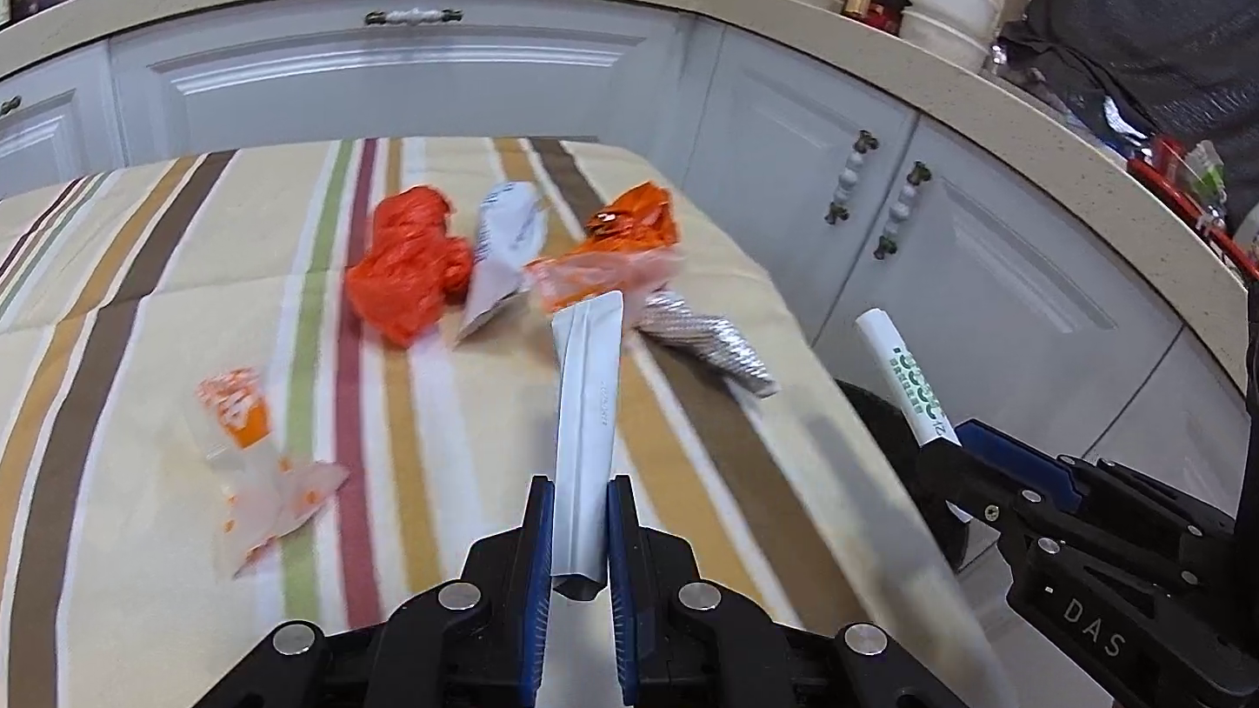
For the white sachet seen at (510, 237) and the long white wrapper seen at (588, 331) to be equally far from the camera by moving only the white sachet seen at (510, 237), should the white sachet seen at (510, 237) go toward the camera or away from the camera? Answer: toward the camera
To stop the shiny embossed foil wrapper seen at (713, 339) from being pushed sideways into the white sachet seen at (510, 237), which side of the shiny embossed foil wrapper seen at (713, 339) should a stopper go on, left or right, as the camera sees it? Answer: left
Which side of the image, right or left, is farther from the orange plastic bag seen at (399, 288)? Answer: right
